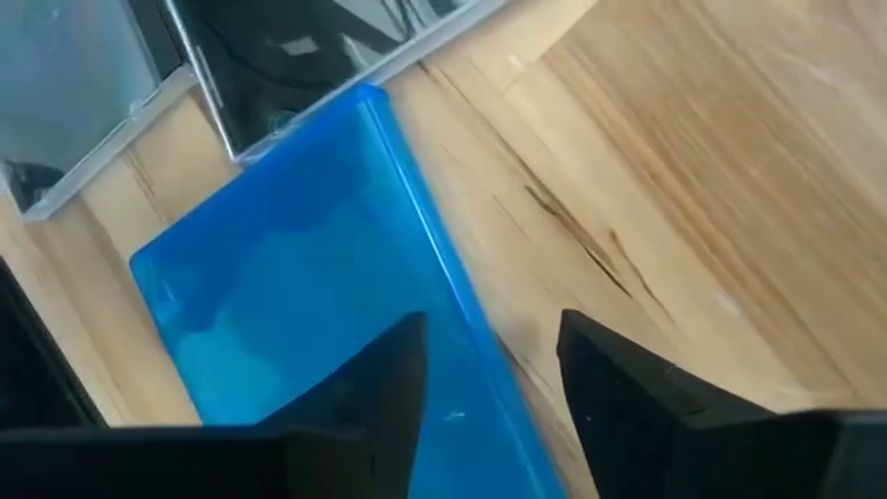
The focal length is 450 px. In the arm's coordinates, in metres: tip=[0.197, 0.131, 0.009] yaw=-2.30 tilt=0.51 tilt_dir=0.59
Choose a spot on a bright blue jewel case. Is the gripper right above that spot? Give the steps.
Bright blue jewel case: at (306, 300)
Where the gripper would land: (524, 301)
Offset right in the image ≈ -0.068 m
Offset up in the image ≈ -0.005 m
Image right, in the arm's axes = (cos(yaw), sin(yaw)) = (cos(-2.30), sin(-2.30)) = (-0.666, -0.746)
Image up, in the arm's axes = (-sin(yaw), cos(yaw)) = (0.746, -0.666)
Move = offset right × image right + offset up × image up = -0.068 × (-0.666, -0.746) + (-0.005) × (0.746, -0.666) = (0.042, 0.054) m
Goal = tip + move = (0.197, 0.131) + (0.042, 0.054) = (0.239, 0.185) m
Length of the move = √(0.042² + 0.054²) = 0.068 m
Lined up (within 0.02 m)? 0.068 ≥ 0.02, so no
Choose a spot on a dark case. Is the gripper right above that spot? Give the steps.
Dark case: at (319, 56)
Where the gripper would land: (524, 301)
Offset right in the image ≈ -0.066 m
Offset up in the image ≈ 0.070 m
Image right, in the arm's axes = (cos(yaw), sin(yaw)) = (cos(-2.30), sin(-2.30)) = (-0.666, -0.746)
Image up, in the arm's axes = (-sin(yaw), cos(yaw)) = (0.746, -0.666)
Move = offset right × image right + offset up × image up = -0.066 × (-0.666, -0.746) + 0.070 × (0.746, -0.666) = (0.096, 0.003) m
Goal = tip + move = (0.197, 0.131) + (0.096, 0.003) = (0.293, 0.134) m
Length of the move = √(0.096² + 0.003²) = 0.096 m
Lined up (within 0.02 m)? 0.096 ≥ 0.02, so no
